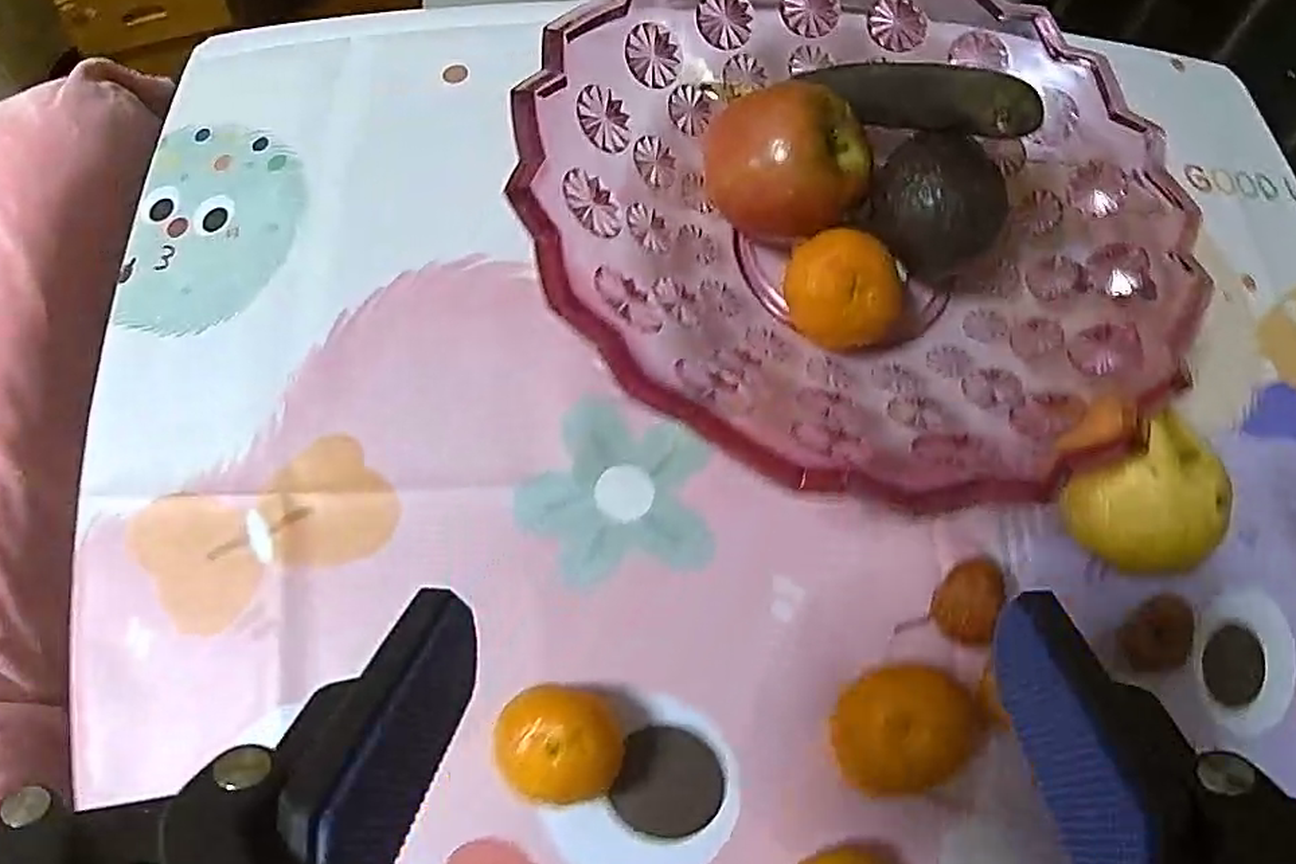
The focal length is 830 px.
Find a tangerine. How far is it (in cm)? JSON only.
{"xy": [842, 285], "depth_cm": 29.7}
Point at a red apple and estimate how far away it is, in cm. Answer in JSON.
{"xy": [788, 157], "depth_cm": 29.6}
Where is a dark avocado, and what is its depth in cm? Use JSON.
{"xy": [940, 204], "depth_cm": 30.4}
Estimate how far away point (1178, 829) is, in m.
0.068
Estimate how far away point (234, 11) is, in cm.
105.7
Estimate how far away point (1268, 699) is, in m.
0.291
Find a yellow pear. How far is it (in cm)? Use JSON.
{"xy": [1148, 500], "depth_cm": 26.3}
